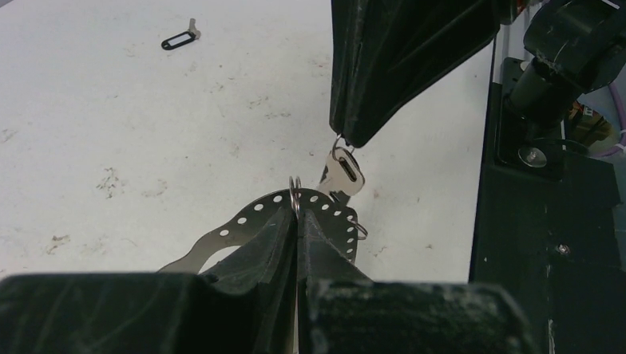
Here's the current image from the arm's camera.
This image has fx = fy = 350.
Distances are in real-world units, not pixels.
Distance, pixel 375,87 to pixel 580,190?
34.2 centimeters
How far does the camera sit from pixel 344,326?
3.0 centimeters
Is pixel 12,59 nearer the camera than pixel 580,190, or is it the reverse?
pixel 580,190
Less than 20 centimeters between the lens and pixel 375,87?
yep
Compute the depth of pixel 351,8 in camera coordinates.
13.2 centimeters
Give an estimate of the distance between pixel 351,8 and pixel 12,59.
51.0 centimeters
